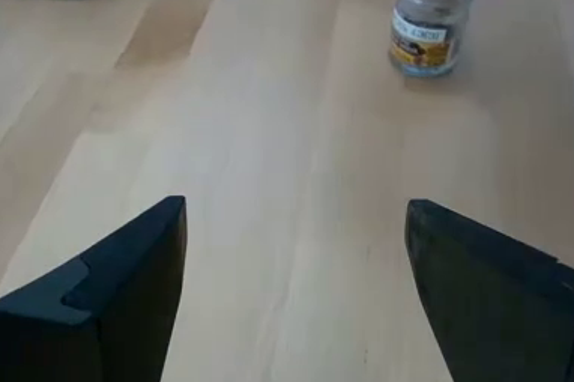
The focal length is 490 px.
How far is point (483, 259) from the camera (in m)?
0.075
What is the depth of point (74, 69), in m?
0.334
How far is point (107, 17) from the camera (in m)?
0.366
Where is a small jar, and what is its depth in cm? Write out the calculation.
Location: (432, 11)
Edges: (394, 13), (462, 26)
Span in pixels = sqrt((462 - 394)**2 + (26 - 13)**2) = 69 px
Physical span ~ 3.7 cm
Distance from the camera = focal length * physical span / span in pixels = 490 * 3.7 / 69 = 26.3 cm
